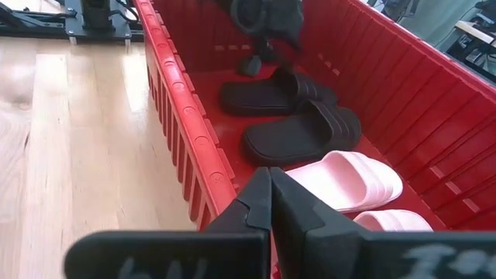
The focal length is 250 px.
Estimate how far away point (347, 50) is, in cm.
54.9
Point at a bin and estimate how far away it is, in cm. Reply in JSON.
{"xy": [421, 101], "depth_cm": 43.6}
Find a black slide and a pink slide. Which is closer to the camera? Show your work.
Black slide: pixel (291, 140), depth ≈ 44.4 cm
Pink slide: pixel (349, 179), depth ≈ 39.7 cm
Depths: 39.7 < 44.4
Closer to the camera: pink slide
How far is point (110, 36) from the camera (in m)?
0.556
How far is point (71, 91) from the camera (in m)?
0.443
